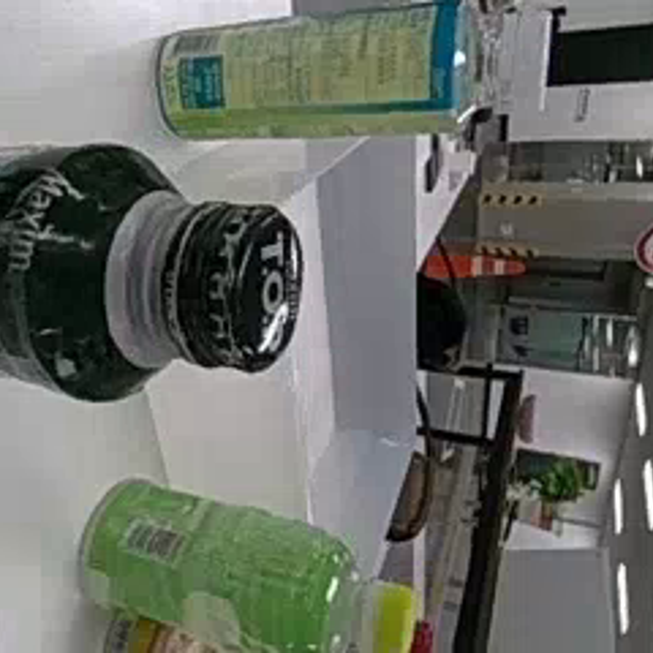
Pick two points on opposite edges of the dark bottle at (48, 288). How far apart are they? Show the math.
True size ~ 5.3 cm
Edges: (48, 151), (48, 384)
Size in pixels = 384 - 151 = 233 px
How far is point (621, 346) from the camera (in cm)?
866.5
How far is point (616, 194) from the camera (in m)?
6.182
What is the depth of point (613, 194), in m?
6.194
